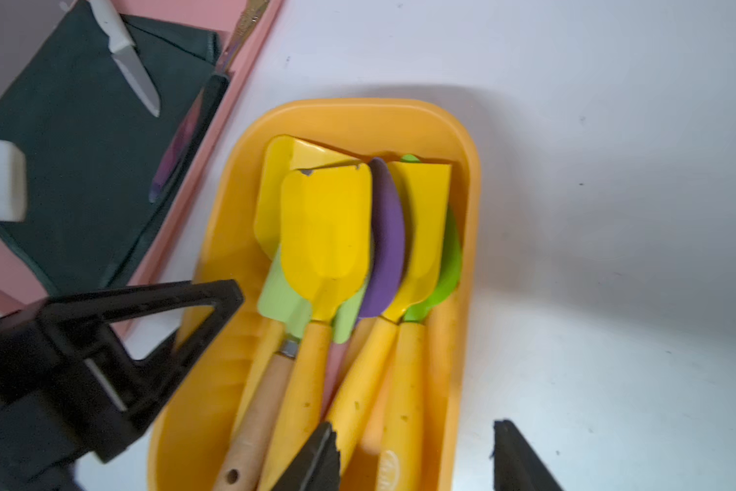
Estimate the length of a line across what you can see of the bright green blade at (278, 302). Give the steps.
Actual size ~ 2.8 cm
Opposite edges: (260, 314), (295, 292)
Size in pixels = sqrt((295 - 260)**2 + (314 - 292)**2) = 41 px
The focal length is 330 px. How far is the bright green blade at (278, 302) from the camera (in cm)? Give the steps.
Distance from the camera = focal length * actual size / size in pixels = 330 * 2.8 / 41 = 22.5 cm
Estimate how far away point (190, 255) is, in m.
0.273
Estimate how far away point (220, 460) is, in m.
0.202
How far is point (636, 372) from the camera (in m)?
0.196
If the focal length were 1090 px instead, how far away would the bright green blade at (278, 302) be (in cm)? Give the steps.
Distance from the camera = focal length * actual size / size in pixels = 1090 * 2.8 / 41 = 74.4 cm
